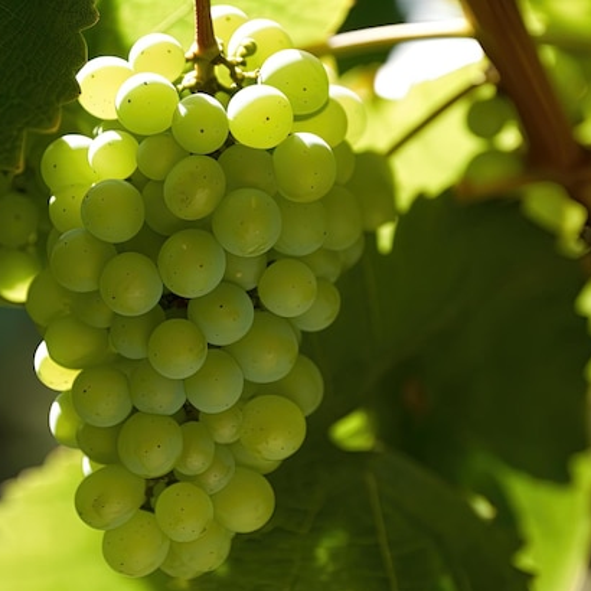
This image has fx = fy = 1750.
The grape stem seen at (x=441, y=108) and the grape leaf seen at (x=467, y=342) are 81 millimeters apart.
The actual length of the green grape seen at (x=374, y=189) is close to 17 millimeters.
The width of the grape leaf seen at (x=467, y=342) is 84 millimeters.
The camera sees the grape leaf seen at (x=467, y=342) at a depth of 497 millimeters.
